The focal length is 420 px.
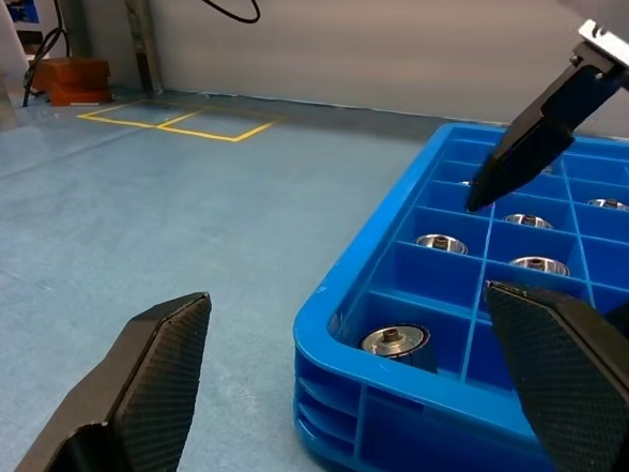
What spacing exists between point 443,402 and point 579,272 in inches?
6.02

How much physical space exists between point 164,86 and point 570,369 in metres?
0.91

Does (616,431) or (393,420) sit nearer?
(616,431)

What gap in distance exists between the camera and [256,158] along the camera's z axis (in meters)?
0.50

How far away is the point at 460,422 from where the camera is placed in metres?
0.13

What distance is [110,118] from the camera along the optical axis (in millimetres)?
658

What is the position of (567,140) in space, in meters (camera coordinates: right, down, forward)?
(0.115, -0.043, 0.192)

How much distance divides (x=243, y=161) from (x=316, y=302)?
0.34 metres

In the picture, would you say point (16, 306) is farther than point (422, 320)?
Yes

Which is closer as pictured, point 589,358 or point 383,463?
point 589,358

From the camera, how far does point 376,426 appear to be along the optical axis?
0.499 ft

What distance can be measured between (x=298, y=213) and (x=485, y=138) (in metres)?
0.20

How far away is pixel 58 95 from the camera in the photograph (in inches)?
28.92

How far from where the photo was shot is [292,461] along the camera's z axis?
172 mm

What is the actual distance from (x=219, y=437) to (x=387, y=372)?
0.09m

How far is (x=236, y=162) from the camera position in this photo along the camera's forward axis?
0.49 m

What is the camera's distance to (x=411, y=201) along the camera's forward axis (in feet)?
0.93

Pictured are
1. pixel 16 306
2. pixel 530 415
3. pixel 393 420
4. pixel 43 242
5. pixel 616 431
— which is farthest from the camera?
pixel 43 242

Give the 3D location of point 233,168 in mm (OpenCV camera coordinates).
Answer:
(-89, -75, 469)

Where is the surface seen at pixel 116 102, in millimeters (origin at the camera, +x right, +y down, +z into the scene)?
(-354, -239, 749)

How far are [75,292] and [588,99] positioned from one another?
30.2 cm

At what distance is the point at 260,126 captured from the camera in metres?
0.62

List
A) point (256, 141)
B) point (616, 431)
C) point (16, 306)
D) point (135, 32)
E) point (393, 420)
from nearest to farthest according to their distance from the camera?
point (616, 431), point (393, 420), point (16, 306), point (256, 141), point (135, 32)
